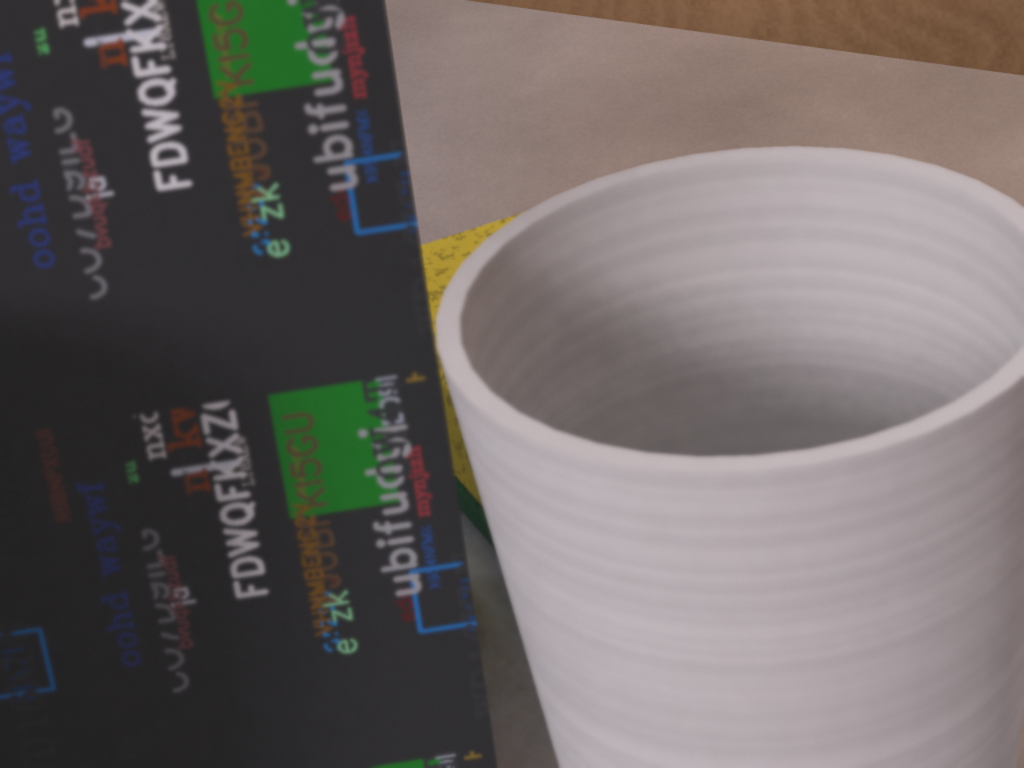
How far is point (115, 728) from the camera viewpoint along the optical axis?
1.467 feet

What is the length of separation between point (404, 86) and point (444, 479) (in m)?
0.263

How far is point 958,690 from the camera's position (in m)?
0.396

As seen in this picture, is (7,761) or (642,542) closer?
(642,542)

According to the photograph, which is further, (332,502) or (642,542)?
(332,502)

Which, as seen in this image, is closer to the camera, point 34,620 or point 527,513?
point 527,513

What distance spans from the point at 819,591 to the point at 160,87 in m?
0.103

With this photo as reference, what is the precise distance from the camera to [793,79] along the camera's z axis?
2.183ft

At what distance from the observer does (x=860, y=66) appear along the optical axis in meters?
0.667

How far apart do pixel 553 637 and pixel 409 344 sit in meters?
0.047

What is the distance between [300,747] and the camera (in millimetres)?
452

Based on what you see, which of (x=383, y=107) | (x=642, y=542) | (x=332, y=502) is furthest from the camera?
(x=332, y=502)

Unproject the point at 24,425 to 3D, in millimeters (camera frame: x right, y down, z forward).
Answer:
(-64, 5, 421)

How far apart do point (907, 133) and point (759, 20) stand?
0.243m

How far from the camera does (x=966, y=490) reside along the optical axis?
376 mm

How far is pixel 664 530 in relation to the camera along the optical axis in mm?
372

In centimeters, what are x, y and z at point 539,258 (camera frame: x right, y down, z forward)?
(0.4, -1.7, 42.2)

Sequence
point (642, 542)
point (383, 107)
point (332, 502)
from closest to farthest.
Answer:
point (642, 542), point (383, 107), point (332, 502)

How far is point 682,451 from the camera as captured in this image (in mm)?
444

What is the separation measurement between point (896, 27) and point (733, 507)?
50.6cm

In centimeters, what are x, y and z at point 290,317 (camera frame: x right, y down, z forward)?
(-2.9, -0.9, 41.7)

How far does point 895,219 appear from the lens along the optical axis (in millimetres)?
424

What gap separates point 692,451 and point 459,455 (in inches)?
3.65
